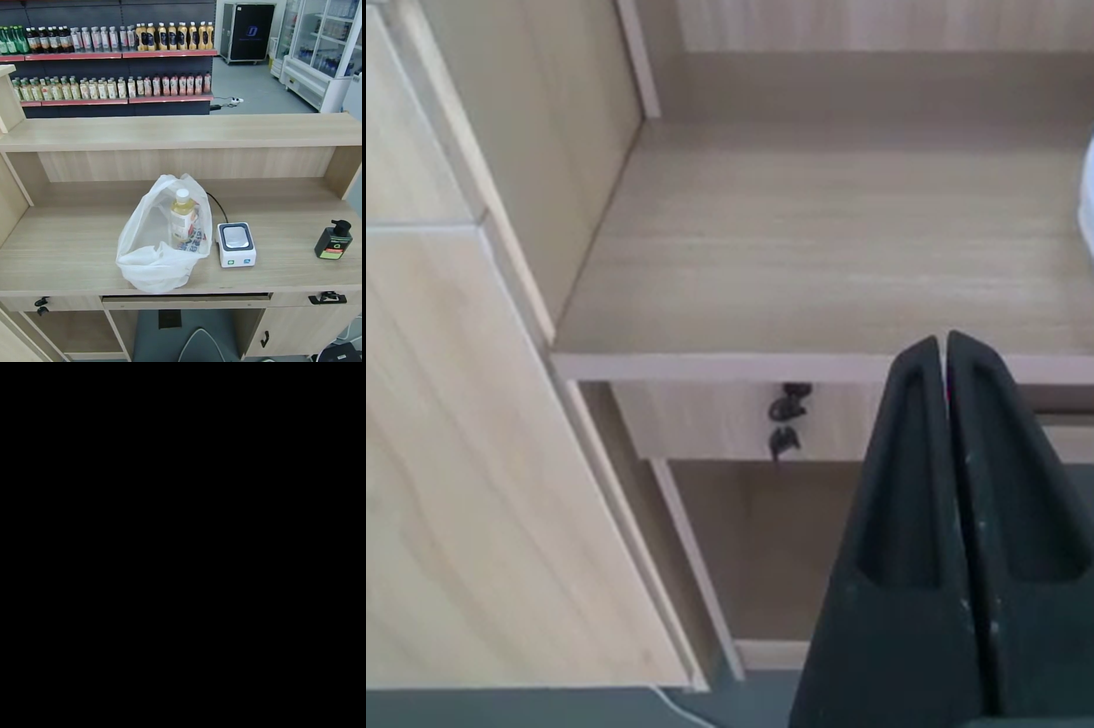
Pixel (617, 495) and pixel (741, 382): which one is nearer to the camera? -> pixel (741, 382)
Give me the range from the camera to pixel (393, 174). -> 43.8 centimeters
Checking: how far is pixel (652, 246) from my camera right now? -> 58.5 centimeters
Pixel (958, 321) vs pixel (465, 642): is the first one farther from the camera? Return a boolean. -> false
Depth to pixel (775, 535), please. -> 97.7 centimeters
